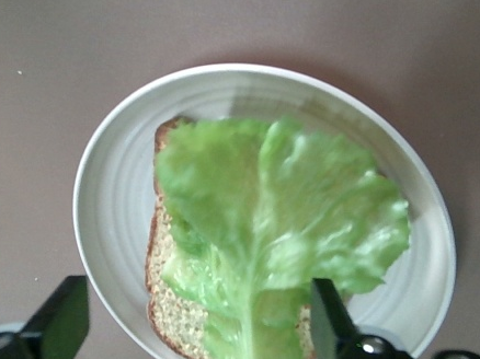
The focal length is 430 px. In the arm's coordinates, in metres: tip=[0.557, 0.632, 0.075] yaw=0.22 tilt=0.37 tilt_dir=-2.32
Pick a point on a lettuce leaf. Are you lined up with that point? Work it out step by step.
Lettuce leaf: at (276, 206)
Spot straight below the gripper: (232, 240)
Offset right in the picture ≈ 0.018 m
Offset up in the picture ≈ 0.015 m
Picture right, in the arm's axes = (cos(yaw), sin(yaw)) = (cos(0.22), sin(0.22)) = (0.976, 0.218)
Picture up, in the arm's axes = (-sin(yaw), cos(yaw)) = (-0.218, 0.976)
Move = offset right × picture right + offset up × picture up = 0.018 × (0.976, 0.218) + 0.015 × (-0.218, 0.976) = (0.014, 0.019) m
Target = tip + move = (0.557, 0.632) + (0.014, 0.019) = (0.571, 0.651) m
Length of the move = √(0.014² + 0.019²) = 0.024 m
Lined up (within 0.02 m)? 0.024 ≥ 0.02, so no
